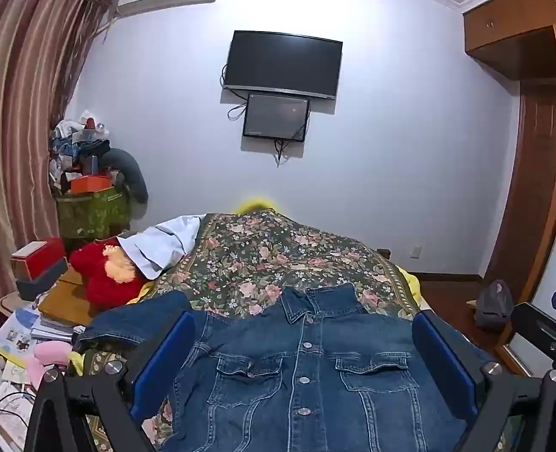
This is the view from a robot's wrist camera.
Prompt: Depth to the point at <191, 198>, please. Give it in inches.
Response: 72.2 inches

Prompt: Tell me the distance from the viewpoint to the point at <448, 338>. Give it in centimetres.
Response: 7.9 centimetres

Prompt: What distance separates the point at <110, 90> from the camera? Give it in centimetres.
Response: 155.4 centimetres

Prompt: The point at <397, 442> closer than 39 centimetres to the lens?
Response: yep

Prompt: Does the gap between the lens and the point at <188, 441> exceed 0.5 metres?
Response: nope

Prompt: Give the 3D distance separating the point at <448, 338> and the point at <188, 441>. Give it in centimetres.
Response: 37.2 centimetres

